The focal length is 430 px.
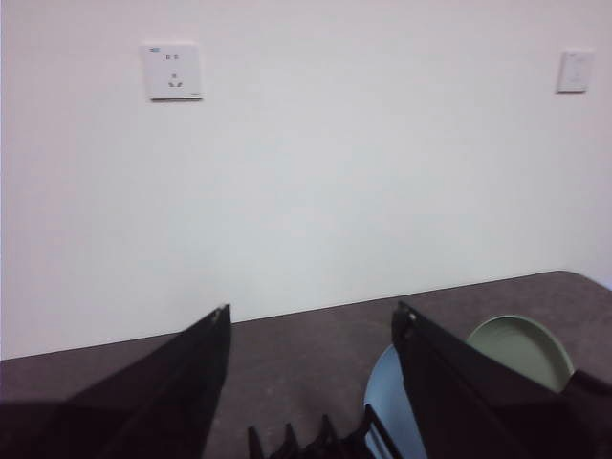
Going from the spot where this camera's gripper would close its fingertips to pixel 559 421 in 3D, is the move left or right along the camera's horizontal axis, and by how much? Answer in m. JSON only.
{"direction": "right", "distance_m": 0.033}

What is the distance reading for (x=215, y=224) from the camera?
0.851 metres

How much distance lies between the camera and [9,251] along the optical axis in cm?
76.1

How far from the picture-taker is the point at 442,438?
0.323 ft

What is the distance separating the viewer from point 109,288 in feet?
2.746

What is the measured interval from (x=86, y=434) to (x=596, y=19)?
3.820 feet

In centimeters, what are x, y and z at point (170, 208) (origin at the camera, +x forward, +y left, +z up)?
(81.5, 26.7, 4.0)

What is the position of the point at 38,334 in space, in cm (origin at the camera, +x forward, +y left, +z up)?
(82.6, 52.0, -19.7)

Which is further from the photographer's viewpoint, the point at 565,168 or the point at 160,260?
the point at 565,168

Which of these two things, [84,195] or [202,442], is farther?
[84,195]

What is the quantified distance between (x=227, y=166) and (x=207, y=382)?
0.739 m

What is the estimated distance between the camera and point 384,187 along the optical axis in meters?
0.925

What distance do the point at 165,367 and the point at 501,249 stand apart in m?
1.103

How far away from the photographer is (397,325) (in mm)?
130

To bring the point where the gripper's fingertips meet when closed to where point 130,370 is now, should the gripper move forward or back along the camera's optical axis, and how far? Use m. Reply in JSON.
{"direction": "back", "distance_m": 0.042}

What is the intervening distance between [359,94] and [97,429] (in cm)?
83.1

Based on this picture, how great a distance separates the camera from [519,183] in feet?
3.331

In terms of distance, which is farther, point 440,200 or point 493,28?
point 440,200

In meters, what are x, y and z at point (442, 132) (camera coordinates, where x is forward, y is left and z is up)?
(0.914, -0.271, 0.205)

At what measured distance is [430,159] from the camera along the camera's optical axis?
93.0cm

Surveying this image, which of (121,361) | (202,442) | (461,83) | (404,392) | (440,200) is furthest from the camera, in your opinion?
(440,200)

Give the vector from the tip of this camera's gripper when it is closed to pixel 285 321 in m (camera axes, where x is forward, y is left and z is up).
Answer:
(0.811, 0.060, -0.173)

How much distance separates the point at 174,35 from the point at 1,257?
0.487 meters

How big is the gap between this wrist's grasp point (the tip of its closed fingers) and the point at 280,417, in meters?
0.629

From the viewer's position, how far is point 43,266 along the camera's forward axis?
0.788m

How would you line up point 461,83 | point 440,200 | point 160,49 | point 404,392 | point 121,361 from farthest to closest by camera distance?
point 440,200 → point 461,83 → point 121,361 → point 160,49 → point 404,392

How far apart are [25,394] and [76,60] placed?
563 millimetres
